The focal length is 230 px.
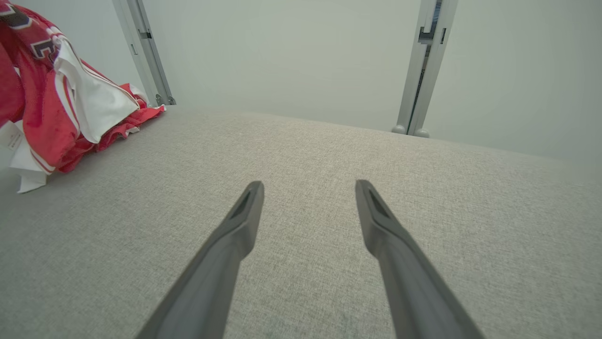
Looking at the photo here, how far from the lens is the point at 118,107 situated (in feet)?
1.139

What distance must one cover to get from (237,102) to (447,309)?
949 mm

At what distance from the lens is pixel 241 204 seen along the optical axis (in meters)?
0.093

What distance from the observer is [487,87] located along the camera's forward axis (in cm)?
56.6

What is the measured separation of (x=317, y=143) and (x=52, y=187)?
35.4cm

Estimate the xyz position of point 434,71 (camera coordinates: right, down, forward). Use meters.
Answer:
(0.352, -0.254, 0.601)

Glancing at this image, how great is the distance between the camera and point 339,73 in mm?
702

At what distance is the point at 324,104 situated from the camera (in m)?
0.771

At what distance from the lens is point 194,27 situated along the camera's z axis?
80.9 cm

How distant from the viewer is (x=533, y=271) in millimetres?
168

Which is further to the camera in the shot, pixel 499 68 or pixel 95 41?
pixel 95 41

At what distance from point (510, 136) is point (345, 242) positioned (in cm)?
67.4

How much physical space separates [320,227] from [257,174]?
0.108 meters

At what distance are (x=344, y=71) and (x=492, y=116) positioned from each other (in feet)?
1.359

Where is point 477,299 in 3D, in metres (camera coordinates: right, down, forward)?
(0.121, 0.090, 0.154)

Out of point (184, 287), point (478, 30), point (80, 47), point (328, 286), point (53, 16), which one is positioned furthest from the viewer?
point (80, 47)

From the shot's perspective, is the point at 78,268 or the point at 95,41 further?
the point at 95,41

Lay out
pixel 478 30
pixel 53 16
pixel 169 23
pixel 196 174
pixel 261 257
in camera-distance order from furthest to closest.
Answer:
pixel 169 23, pixel 53 16, pixel 478 30, pixel 196 174, pixel 261 257

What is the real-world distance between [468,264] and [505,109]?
60.2cm

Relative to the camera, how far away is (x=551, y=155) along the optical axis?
0.572 meters

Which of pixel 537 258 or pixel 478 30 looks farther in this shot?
pixel 478 30

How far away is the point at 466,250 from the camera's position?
0.607 ft

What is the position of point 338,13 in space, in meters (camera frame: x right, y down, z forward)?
(0.104, -0.418, 0.619)
